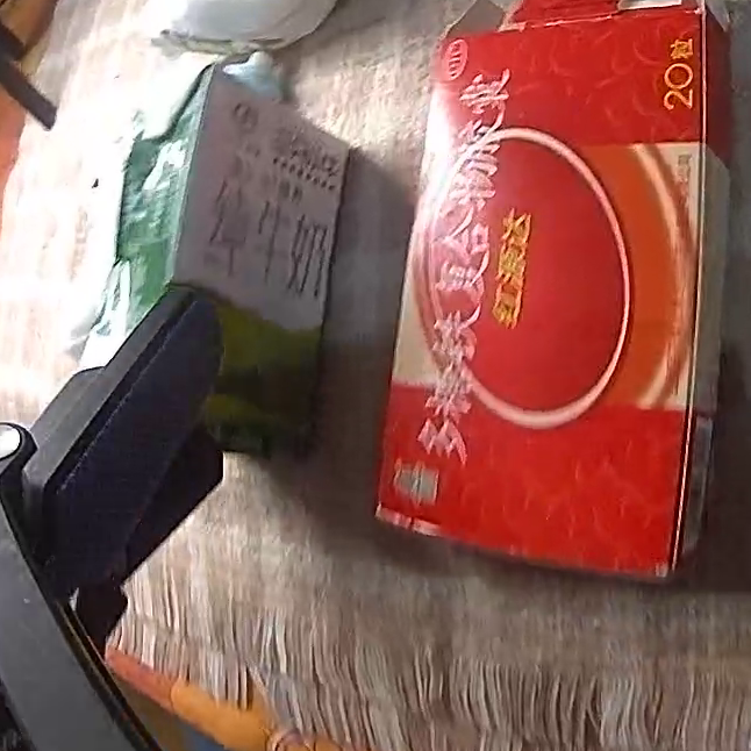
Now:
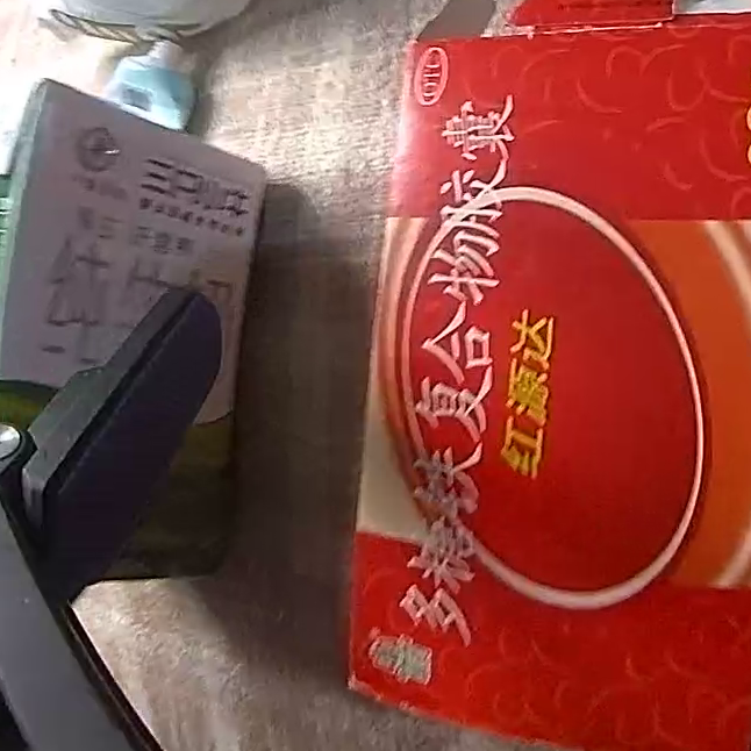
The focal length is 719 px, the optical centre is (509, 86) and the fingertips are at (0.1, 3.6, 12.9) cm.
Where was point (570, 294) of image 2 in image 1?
[541, 198]
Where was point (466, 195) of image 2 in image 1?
[476, 137]
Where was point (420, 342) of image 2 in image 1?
[441, 238]
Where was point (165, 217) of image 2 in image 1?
[287, 173]
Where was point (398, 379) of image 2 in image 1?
[425, 267]
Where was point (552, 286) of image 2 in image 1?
[530, 193]
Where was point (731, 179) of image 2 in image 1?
[652, 116]
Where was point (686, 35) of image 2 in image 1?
[627, 22]
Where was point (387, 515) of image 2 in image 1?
[413, 368]
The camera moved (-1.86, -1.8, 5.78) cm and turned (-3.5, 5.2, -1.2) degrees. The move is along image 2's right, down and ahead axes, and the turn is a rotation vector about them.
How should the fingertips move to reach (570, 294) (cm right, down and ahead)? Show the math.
Same point in image 1: (541, 198)
Lens distortion: small
With the camera's turn undone = (541, 198) rotated by (3.5, -5.2, 1.2) degrees = (474, 153)
Disparity in y = 153 - 294 = -141 px
Pixels from centre = 153 - 86 = 67 px
Depth = (focal length · move down - pixels from centre · move ahead) / disparity = (719 · (-1.8) - 67 · 5.78) / (-141) = (-1294.2 - 387.26) / (-141) = -1681.46 / (-141) = 11.9 cm
Right of the camera = (x - centre x) · depth / focal length = (570 - 509) · 11.9 / 719 = 1.0 cm
Down from the camera = (y - centre y) · depth / focal length = (294 - 86) · 11.9 / 719 = 3.4 cm
From the fingertips = (right, down, depth) - fingertips = (1.0, 3.4, 11.9) - (0.1, 3.6, 12.9) = (0.9, -0.2, -1.0) cm
Is that point where the fingertips would close? yes
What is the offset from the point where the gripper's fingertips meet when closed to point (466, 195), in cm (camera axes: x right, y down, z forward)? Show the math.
Same point in image 1: (476, 137)
Lens distortion: small
With the camera's turn undone = (476, 137) rotated by (3.5, -5.2, 1.2) degrees = (410, 92)
Disparity in y = 92 - 195 = -103 px
Pixels from centre = 92 - 86 = 6 px
Depth = (focal length · move down - pixels from centre · move ahead) / disparity = (719 · (-1.8) - 6 · 5.78) / (-103) = (-1294.2 - 34.68) / (-103) = -1328.88 / (-103) = 12.9 cm
Right of the camera = (x - centre x) · depth / focal length = (466 - 509) · 12.9 / 719 = -0.8 cm
Down from the camera = (y - centre y) · depth / focal length = (195 - 86) · 12.9 / 719 = 2.0 cm
From the fingertips = (right, down, depth) - fingertips = (-0.8, 2.0, 12.9) - (0.1, 3.6, 12.9) = (-0.9, -1.6, 0.0) cm
Is that point where the fingertips would close? maybe
